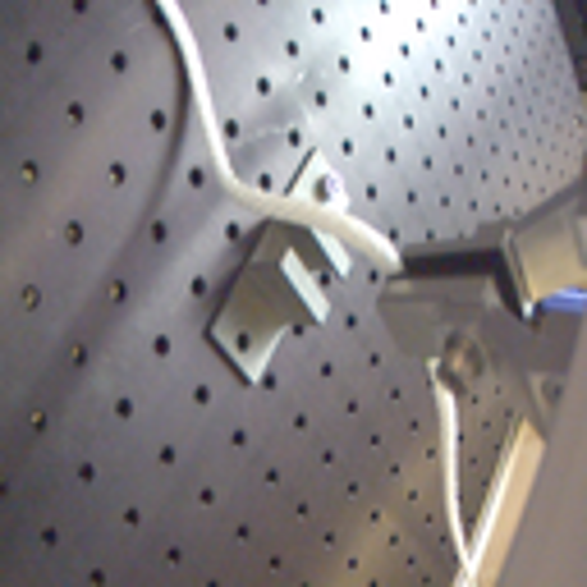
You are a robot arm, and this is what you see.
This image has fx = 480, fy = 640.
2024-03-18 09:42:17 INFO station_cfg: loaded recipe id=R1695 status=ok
Pixel x=323, y=116 or the fixture at x=277, y=286: which one is nearer the camera?
=> The fixture at x=277, y=286.
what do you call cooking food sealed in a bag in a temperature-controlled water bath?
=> Sous vide
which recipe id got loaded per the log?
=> R1695
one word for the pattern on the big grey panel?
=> Perforated
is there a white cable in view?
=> Yes, there is
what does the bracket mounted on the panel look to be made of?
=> Metal
